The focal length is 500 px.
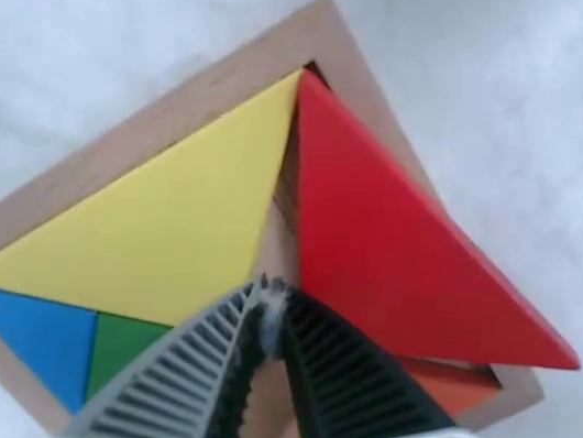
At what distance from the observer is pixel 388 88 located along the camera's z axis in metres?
0.120

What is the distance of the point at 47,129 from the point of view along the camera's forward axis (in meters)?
0.122

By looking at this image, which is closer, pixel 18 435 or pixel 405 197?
pixel 405 197

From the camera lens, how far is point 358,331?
104 mm

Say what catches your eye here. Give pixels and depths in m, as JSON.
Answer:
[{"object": "large yellow triangle", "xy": [164, 216], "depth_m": 0.120}, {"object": "large red triangle", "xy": [385, 249], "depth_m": 0.117}, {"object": "square wooden tray", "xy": [164, 118], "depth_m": 0.114}]

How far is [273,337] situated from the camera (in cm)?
11.6

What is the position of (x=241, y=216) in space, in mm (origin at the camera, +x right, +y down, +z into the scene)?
(-12, -1, 120)

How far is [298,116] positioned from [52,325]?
0.081m

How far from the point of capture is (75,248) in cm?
12.2

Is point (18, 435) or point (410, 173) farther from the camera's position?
point (18, 435)

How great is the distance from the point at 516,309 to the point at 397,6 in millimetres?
74

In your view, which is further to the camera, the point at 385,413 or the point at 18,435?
the point at 18,435

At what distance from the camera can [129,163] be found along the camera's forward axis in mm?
117

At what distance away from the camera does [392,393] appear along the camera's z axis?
89mm

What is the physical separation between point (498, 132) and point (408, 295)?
1.84 inches

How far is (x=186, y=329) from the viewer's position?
102 mm

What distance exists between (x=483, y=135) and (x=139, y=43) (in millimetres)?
87

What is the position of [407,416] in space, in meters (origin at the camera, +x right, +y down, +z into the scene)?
(0.019, 0.033, 0.084)
